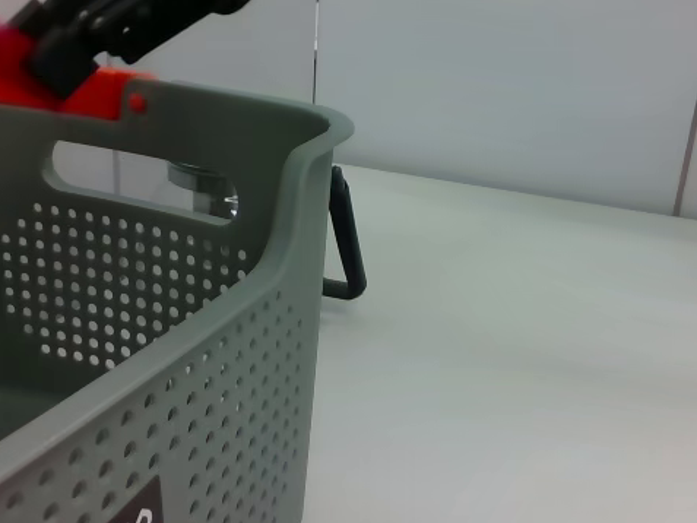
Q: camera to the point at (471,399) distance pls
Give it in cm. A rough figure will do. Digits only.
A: 53
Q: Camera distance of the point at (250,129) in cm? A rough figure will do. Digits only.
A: 39
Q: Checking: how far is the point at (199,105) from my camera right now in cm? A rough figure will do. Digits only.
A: 40
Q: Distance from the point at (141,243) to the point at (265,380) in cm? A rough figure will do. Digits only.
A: 14
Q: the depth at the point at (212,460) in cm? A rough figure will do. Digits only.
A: 30
